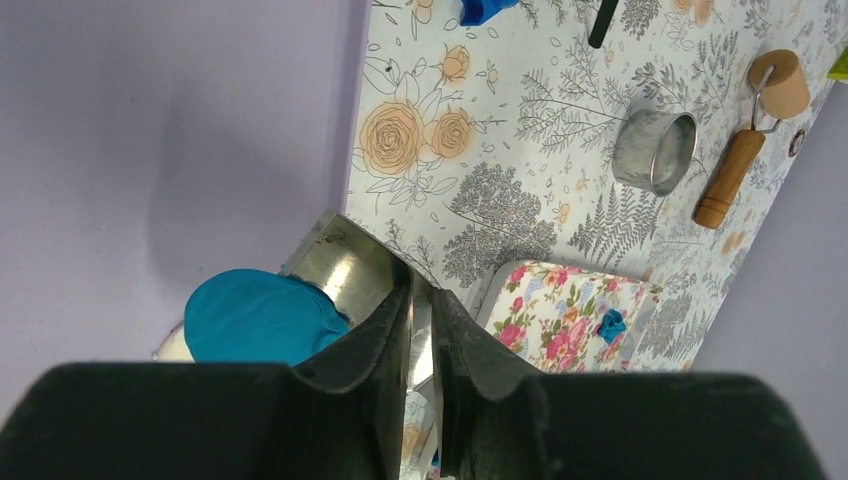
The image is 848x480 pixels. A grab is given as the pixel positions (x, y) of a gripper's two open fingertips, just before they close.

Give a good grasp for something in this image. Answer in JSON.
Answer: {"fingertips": [[481, 260], [509, 300]]}

